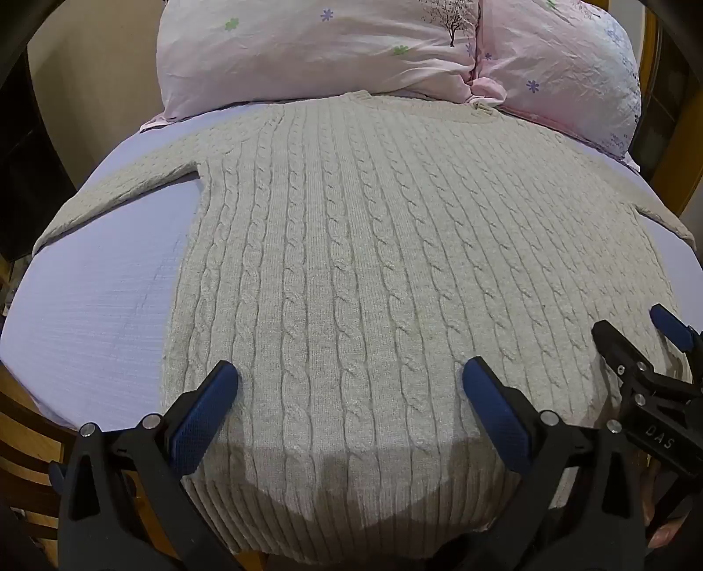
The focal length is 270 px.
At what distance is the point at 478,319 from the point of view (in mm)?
117

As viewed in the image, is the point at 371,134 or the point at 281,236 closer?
the point at 281,236

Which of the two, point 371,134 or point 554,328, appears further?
point 371,134

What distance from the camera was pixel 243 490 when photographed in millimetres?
79

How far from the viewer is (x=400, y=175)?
18.3 cm

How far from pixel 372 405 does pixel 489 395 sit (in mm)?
46

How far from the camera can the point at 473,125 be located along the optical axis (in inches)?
9.83

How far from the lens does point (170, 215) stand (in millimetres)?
181

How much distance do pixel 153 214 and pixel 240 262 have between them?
13.0cm

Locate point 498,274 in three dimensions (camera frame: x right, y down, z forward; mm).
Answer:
(84, -6, 132)

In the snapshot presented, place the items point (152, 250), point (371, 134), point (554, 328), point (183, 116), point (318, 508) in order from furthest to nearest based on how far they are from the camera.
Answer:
point (183, 116) → point (371, 134) → point (152, 250) → point (554, 328) → point (318, 508)

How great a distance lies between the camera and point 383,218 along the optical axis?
0.515 ft

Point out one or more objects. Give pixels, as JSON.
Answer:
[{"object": "cream cable-knit sweater", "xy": [352, 246]}, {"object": "lilac bed sheet", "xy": [101, 299]}]

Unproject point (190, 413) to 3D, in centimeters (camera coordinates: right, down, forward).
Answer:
(-5.1, 4.2, 7.0)

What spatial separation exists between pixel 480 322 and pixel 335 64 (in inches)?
14.27

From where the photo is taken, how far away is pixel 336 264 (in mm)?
137

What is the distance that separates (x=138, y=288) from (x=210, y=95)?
360 mm

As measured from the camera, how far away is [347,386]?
104 millimetres
